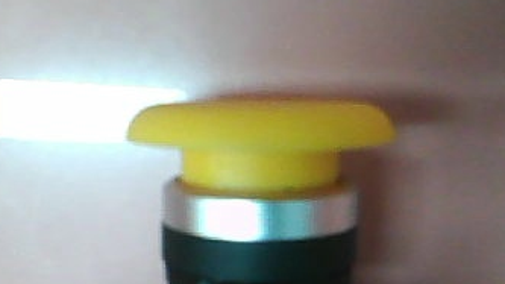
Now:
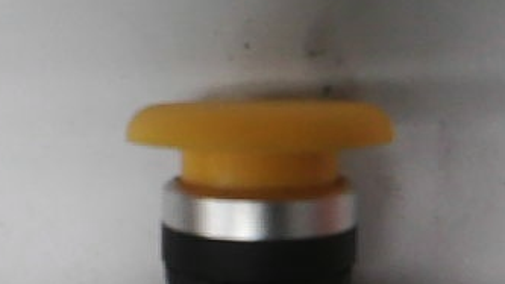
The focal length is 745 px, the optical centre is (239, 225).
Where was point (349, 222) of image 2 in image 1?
moved
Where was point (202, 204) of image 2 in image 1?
moved
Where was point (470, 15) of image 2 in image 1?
out of view
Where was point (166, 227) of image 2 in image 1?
moved
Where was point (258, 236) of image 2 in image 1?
moved
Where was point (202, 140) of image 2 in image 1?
moved
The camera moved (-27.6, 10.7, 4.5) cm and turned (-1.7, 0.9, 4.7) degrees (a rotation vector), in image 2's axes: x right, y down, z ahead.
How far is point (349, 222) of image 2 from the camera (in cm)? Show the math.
Same point in image 1: it moved, so can't triangulate
Depth ~ 10.7 cm
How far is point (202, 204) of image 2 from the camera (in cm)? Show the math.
Same point in image 1: it moved, so can't triangulate
Depth ~ 10.2 cm
